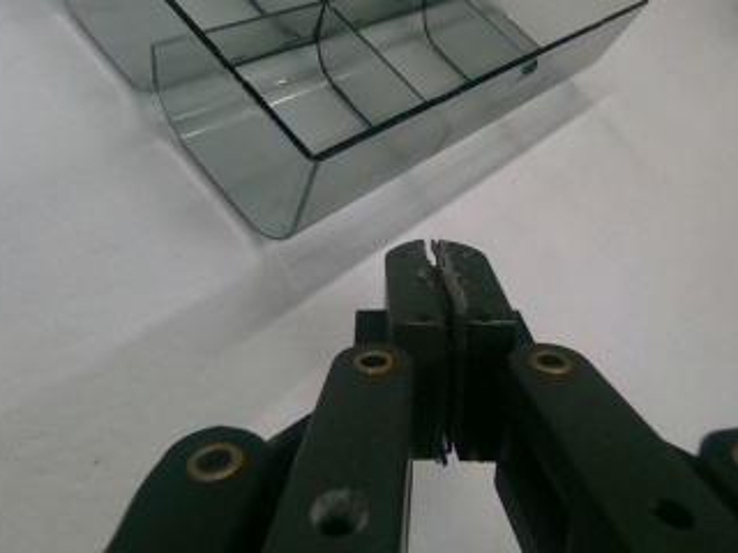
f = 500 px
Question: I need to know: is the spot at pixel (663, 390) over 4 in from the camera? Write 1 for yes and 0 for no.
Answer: 1

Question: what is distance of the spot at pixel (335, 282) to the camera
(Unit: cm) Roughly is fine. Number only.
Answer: 15

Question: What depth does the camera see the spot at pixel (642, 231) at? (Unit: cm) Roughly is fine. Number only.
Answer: 20

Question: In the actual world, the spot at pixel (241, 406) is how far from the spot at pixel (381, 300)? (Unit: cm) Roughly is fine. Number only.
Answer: 5

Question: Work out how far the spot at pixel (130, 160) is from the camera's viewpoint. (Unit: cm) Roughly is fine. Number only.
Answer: 14

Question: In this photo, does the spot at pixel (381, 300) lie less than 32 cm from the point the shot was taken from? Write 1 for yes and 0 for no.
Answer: 1

